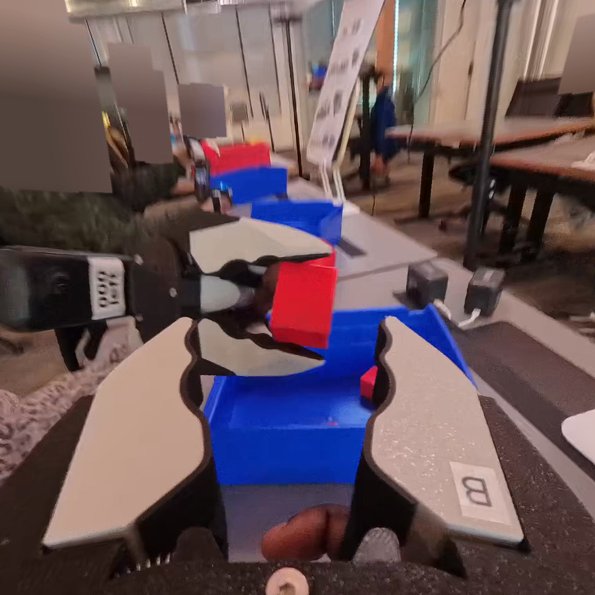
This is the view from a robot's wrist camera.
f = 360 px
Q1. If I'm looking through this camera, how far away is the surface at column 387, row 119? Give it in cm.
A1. 439.2 centimeters

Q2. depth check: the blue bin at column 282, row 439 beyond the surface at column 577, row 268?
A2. No

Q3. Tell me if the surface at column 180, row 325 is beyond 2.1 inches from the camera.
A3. Yes

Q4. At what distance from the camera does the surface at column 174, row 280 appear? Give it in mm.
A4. 234 millimeters

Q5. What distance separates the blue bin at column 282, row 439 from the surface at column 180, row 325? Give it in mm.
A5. 234 millimeters

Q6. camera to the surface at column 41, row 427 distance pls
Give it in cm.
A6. 31.5 centimeters

